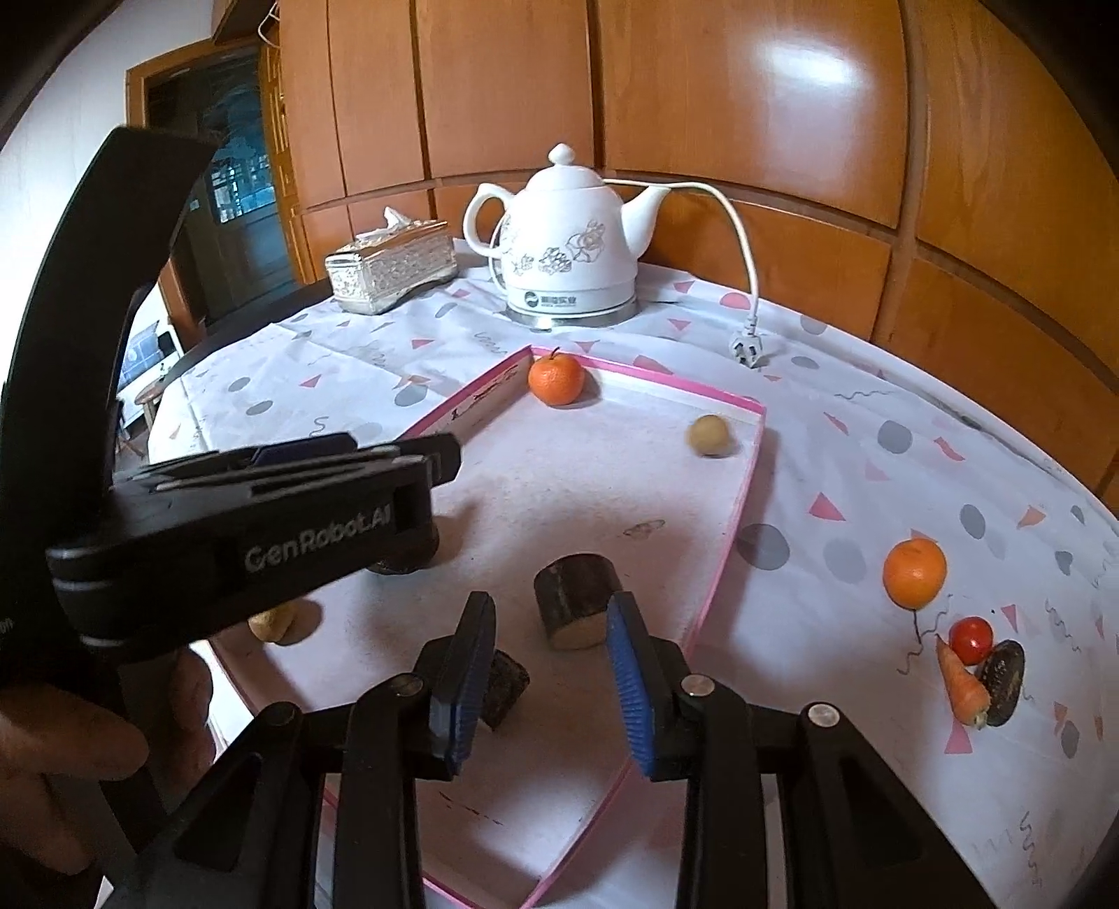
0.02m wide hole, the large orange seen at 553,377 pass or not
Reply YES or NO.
NO

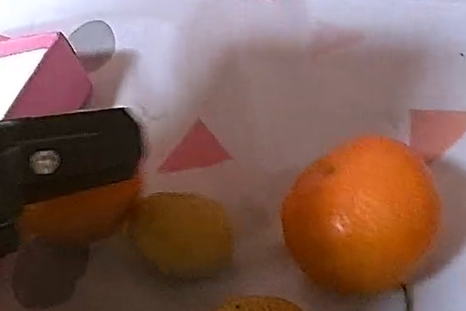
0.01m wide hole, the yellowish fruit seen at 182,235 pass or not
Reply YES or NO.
NO

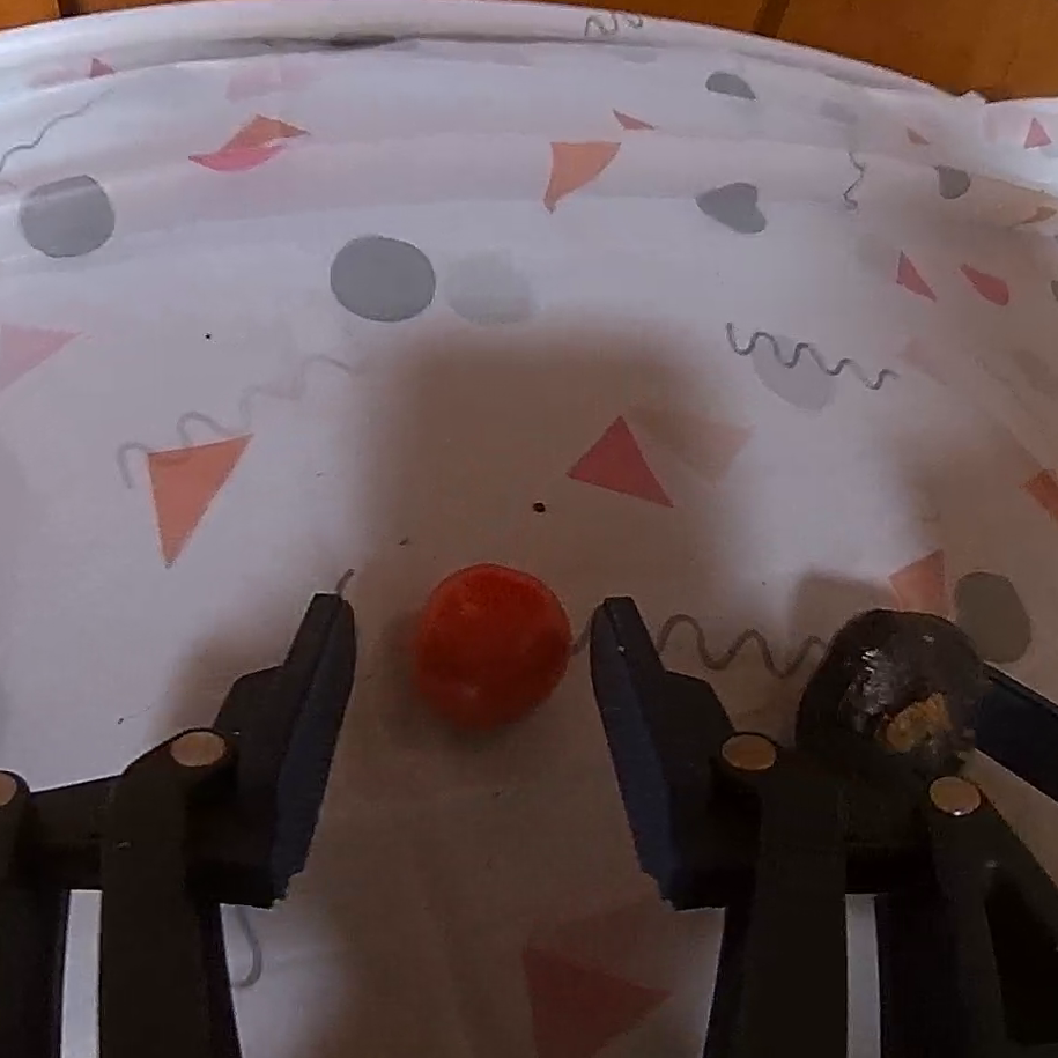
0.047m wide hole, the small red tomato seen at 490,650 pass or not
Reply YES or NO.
YES

